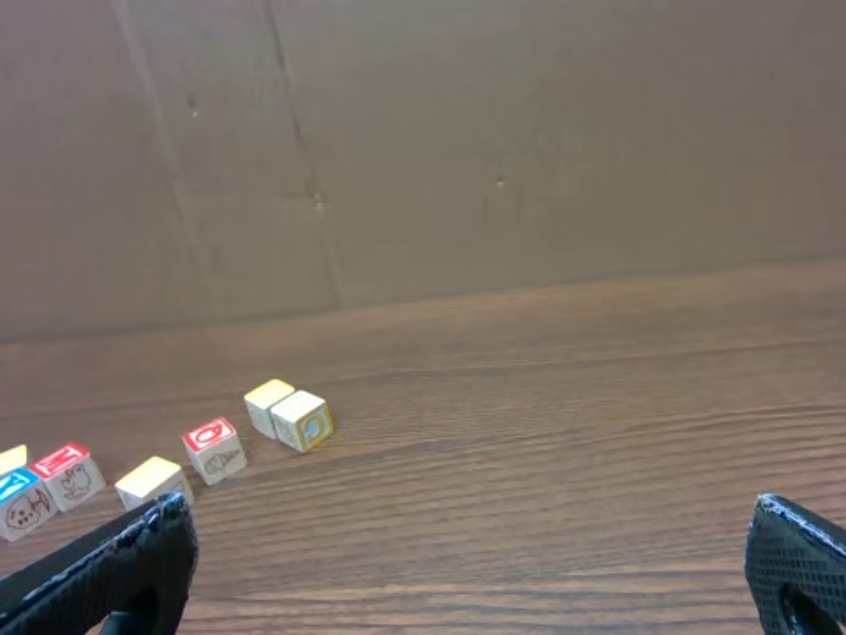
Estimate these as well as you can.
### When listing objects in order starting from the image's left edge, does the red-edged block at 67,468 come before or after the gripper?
Before

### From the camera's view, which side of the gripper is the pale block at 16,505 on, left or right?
Left

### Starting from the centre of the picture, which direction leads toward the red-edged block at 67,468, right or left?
Left

